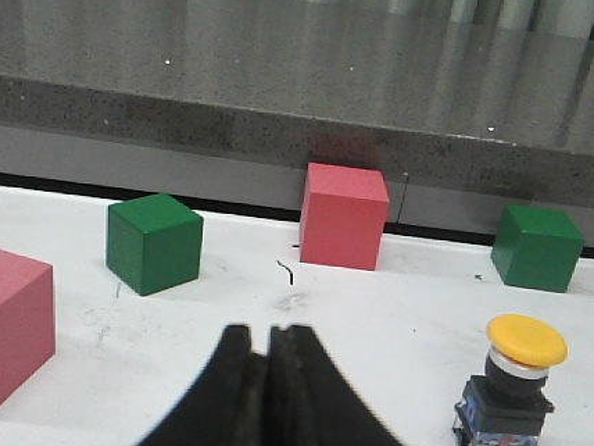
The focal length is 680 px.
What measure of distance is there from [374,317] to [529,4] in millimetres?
818

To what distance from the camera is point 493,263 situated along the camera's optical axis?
1.866 ft

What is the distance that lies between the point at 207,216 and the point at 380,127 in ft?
0.530

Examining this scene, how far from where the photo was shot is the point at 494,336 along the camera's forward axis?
339mm

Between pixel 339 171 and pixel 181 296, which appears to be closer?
pixel 181 296

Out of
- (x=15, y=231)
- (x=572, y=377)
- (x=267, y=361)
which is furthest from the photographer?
(x=15, y=231)

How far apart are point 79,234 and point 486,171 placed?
12.93 inches

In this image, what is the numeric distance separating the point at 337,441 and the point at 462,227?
53.1 cm

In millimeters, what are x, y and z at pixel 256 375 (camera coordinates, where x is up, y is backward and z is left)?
(-25, -111, 7)

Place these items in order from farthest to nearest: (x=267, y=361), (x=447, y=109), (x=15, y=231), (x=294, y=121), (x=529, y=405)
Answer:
(x=447, y=109) → (x=294, y=121) → (x=15, y=231) → (x=529, y=405) → (x=267, y=361)

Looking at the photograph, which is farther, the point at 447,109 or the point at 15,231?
the point at 447,109

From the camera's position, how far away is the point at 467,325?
479 millimetres

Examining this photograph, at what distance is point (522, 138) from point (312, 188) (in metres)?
0.194

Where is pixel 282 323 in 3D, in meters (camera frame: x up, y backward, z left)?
(-0.066, -0.449, 0.010)

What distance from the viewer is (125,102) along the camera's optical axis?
541 mm

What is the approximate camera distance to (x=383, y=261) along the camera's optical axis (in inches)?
21.37

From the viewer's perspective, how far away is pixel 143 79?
0.575m

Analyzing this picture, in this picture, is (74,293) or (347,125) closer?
(74,293)

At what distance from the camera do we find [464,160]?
0.560 meters

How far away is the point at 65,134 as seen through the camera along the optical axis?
557mm

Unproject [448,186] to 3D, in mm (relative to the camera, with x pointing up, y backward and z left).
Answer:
(30, -574, -127)

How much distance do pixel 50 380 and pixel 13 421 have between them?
0.112ft

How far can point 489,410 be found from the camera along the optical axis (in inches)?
13.31
